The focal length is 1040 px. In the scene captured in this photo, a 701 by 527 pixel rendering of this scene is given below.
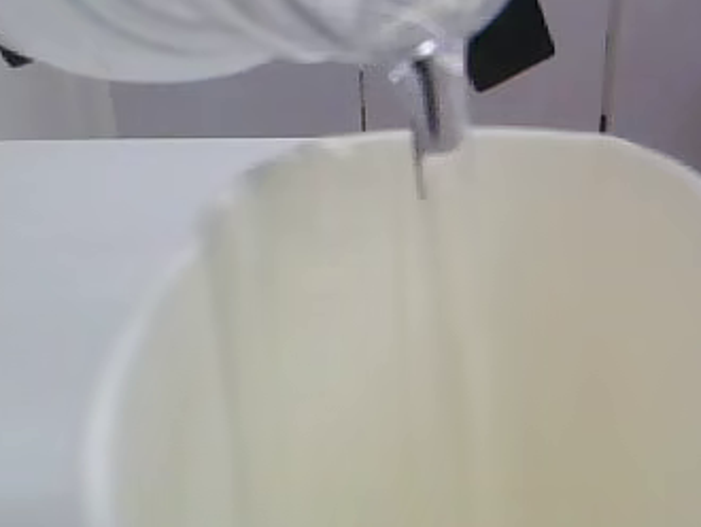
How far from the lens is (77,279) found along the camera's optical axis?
1.368 feet

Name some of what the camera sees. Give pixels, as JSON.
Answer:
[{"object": "cup", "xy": [447, 496]}]

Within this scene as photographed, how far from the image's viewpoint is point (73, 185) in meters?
0.492

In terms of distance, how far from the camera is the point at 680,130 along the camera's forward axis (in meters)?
1.838

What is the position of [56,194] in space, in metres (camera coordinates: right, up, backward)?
(-0.131, 0.031, -0.485)

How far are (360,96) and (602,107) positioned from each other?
432mm

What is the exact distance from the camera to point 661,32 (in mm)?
1727

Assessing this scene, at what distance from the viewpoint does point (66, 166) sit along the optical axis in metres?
0.511

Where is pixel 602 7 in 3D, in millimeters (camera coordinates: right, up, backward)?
(410, 418, -1678)

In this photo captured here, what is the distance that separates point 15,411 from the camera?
1.133 ft

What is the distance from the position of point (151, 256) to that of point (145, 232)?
0.022m

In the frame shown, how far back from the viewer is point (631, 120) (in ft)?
5.927

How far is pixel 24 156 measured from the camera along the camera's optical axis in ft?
1.712

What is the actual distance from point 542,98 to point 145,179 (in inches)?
52.85
